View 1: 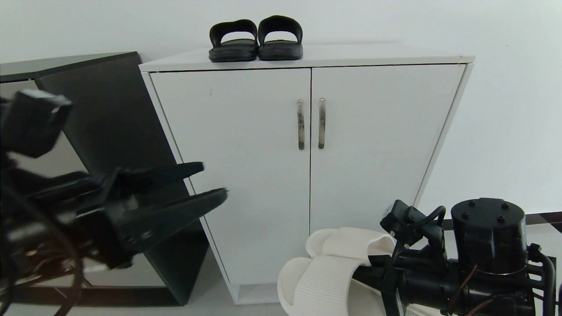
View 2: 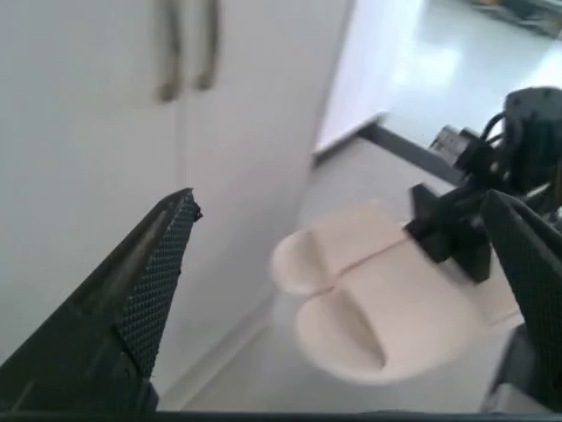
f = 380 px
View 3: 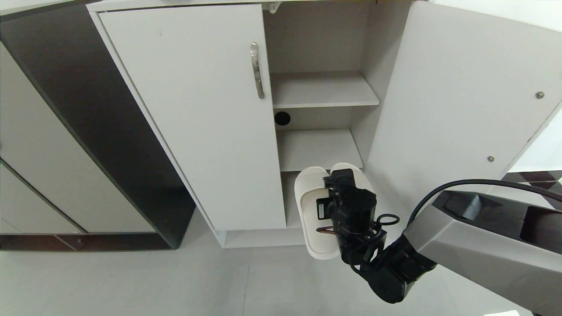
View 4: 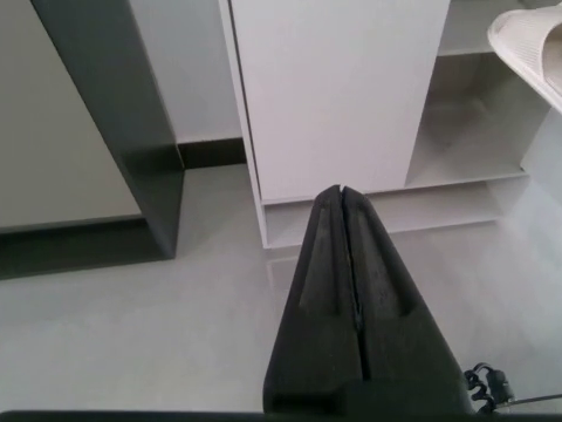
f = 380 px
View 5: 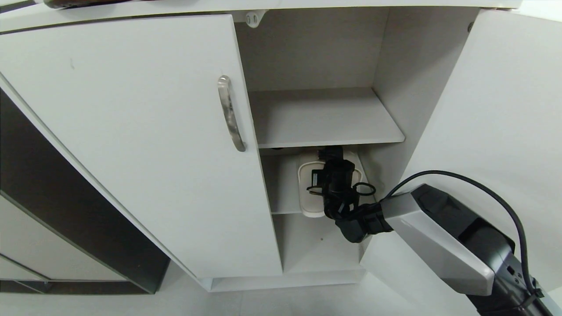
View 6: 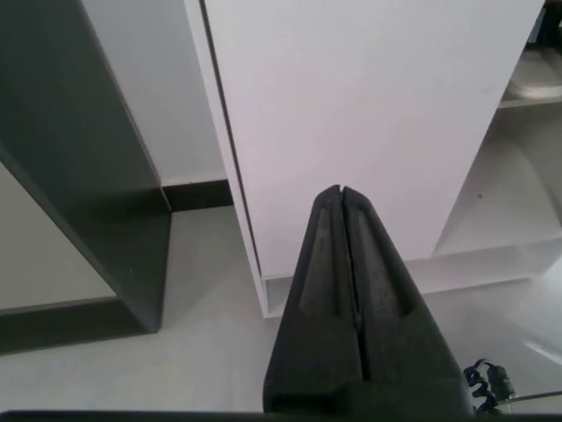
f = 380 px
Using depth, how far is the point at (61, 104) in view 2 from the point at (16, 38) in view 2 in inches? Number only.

2.0

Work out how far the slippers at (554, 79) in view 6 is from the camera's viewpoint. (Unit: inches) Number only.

14.7

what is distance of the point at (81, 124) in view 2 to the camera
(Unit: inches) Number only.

12.2

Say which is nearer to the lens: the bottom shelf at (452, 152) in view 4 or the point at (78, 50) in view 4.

point at (78, 50) in view 4

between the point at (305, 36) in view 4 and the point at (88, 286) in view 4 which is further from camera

point at (88, 286) in view 4

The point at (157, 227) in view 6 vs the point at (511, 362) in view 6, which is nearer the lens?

point at (511, 362) in view 6

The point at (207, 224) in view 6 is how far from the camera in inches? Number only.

27.0

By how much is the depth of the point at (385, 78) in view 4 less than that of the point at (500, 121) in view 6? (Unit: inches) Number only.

7.2

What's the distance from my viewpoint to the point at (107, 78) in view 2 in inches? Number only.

12.1

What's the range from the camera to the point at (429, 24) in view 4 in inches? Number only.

15.3

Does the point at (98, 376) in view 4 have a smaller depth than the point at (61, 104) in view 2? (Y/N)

N

